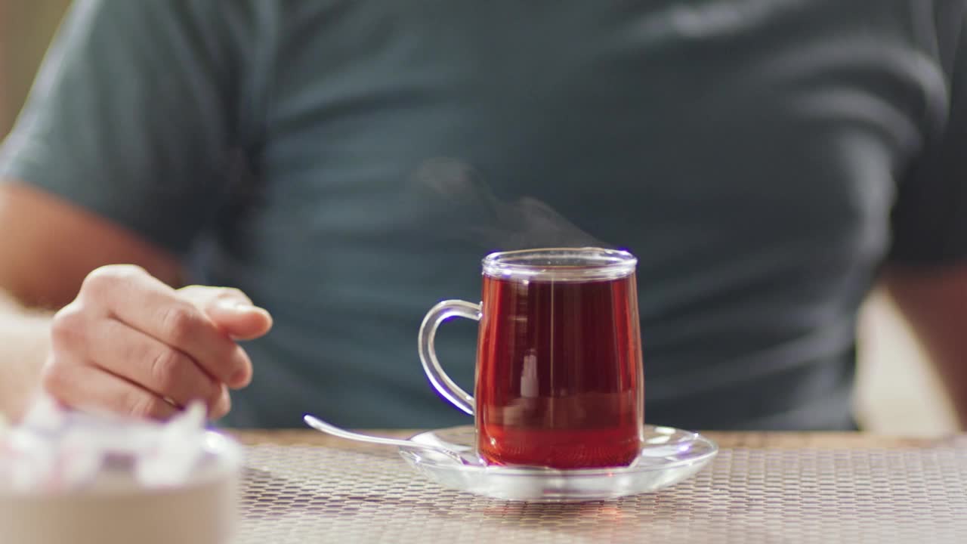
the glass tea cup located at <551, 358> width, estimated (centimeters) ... 9.2
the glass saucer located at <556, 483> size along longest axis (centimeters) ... 12.5
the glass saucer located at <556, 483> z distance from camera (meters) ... 0.669
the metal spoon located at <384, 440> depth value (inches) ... 28.7
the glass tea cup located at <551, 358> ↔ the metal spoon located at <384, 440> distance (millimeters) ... 92
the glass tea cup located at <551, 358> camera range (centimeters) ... 68.5
